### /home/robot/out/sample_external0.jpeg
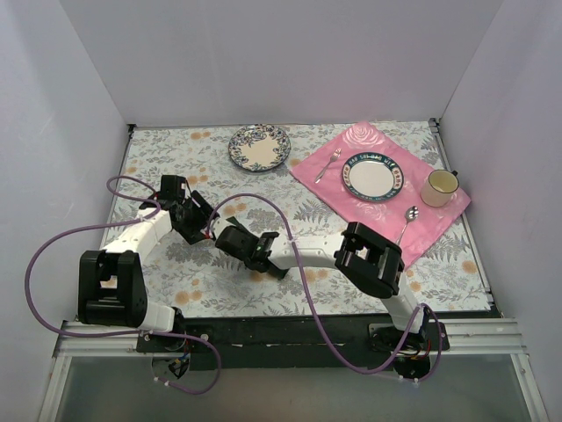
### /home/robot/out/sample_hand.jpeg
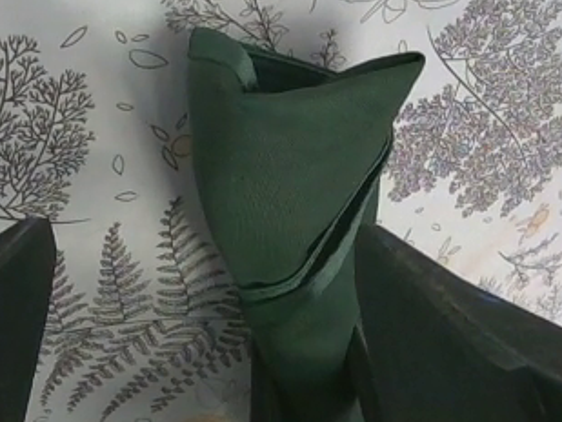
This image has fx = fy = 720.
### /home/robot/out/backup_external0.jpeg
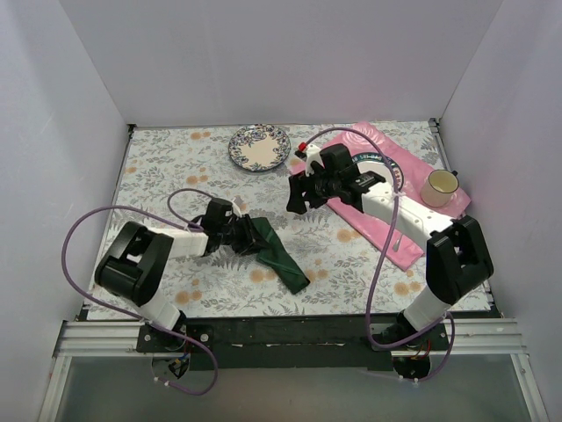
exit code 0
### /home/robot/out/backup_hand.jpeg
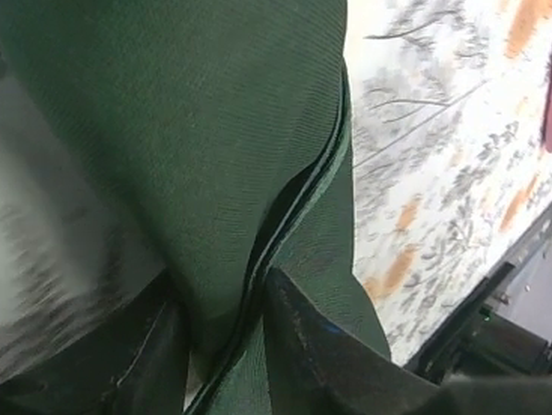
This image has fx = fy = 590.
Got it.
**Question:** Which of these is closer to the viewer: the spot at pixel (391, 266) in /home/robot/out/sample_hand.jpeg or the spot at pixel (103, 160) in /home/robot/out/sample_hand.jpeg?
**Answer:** the spot at pixel (391, 266) in /home/robot/out/sample_hand.jpeg

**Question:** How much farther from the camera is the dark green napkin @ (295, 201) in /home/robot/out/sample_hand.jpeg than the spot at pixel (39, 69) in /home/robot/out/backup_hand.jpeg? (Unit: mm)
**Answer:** 129 mm

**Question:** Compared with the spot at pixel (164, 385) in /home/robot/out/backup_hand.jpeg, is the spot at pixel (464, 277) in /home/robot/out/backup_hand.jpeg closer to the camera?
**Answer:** no

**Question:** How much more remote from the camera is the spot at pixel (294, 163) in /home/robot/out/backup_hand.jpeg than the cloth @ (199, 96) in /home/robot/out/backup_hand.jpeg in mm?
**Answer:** 32 mm

